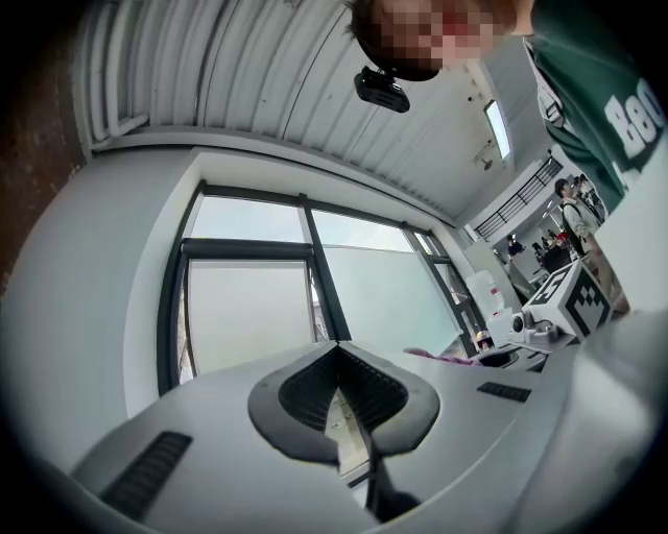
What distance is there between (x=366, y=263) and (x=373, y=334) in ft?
2.08

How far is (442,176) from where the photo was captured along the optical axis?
6.682ft

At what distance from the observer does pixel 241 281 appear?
2.916ft

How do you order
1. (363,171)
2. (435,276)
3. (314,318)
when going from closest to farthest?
(314,318), (363,171), (435,276)

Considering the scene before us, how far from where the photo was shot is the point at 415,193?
224.2 cm

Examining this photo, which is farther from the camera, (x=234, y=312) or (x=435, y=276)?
(x=435, y=276)

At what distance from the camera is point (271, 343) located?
0.86 metres

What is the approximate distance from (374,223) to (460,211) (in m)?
2.79

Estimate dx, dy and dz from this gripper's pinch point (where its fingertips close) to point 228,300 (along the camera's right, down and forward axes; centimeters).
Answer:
(-64.3, 15.4, 70.2)

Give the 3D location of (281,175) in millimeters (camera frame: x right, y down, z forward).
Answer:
(-467, -766, 1199)

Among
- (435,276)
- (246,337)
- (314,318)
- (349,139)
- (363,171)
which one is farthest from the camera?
(435,276)

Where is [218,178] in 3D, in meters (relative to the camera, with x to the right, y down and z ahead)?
(-0.950, -0.703, 1.009)

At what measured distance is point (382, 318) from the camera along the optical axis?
1.19 meters

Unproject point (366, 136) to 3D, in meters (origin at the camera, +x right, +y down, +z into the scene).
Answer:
(0.312, -1.331, 1.340)

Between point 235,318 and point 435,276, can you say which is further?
point 435,276

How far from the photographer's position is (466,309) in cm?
200.8

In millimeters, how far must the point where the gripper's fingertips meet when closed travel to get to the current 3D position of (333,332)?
795

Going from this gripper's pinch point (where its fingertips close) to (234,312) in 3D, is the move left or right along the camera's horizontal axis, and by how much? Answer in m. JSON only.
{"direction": "left", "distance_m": 0.601}

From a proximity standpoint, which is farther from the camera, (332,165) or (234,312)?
(332,165)

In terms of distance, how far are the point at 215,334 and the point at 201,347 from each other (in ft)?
0.36

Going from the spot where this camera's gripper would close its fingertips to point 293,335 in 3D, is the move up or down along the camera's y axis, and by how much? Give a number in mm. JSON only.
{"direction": "down", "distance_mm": 391}

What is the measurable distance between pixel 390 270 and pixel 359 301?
0.59 meters

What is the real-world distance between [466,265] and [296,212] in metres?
2.70

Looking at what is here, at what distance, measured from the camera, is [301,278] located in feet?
3.60

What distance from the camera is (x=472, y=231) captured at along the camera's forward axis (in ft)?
15.74

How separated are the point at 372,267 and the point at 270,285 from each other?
2.940ft

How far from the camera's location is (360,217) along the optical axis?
181.9cm
